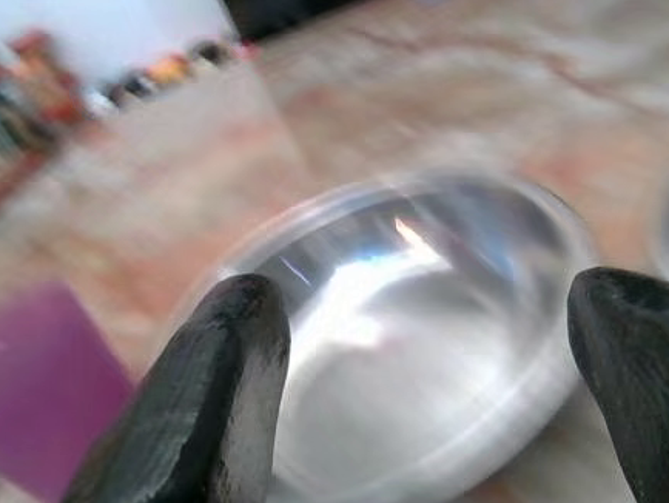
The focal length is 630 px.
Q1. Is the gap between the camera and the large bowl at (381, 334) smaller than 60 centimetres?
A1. Yes

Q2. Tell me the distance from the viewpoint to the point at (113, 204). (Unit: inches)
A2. 23.1 inches

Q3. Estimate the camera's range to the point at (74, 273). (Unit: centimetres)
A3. 47.8 centimetres

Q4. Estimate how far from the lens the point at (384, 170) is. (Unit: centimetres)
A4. 41.0 centimetres

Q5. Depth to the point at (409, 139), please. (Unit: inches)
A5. 17.1 inches

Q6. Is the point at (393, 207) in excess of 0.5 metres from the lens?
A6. No

